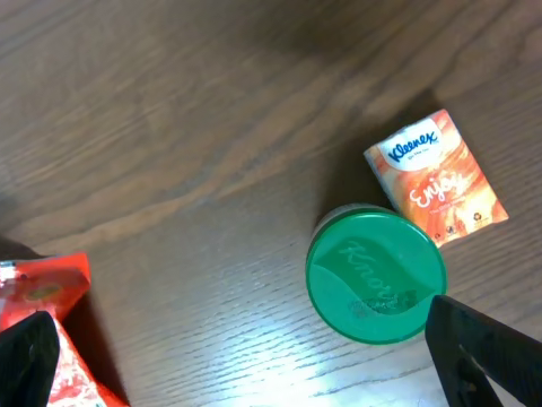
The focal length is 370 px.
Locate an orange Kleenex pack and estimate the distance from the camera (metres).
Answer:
(436, 175), 0.227 metres

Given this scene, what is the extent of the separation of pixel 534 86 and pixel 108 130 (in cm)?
30.1

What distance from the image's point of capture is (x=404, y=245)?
6.94 inches

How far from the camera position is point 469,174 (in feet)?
0.74

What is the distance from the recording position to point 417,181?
229 millimetres

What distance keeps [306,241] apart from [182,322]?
0.389 feet

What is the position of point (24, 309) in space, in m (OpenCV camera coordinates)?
(-0.195, 0.084, 0.270)

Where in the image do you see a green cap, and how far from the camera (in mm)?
(375, 271), 179 mm

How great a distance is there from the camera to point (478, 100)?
25.0 cm

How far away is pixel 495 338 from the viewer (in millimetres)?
76

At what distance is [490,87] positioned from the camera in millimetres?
249

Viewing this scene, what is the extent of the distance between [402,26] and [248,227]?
0.17 metres

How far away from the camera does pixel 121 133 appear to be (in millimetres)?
288

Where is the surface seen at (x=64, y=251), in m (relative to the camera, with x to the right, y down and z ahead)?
(-0.179, 0.042, 0.300)

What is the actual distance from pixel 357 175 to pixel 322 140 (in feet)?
0.11

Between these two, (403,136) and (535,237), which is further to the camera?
(535,237)

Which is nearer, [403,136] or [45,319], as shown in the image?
[45,319]

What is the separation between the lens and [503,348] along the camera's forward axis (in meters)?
0.07
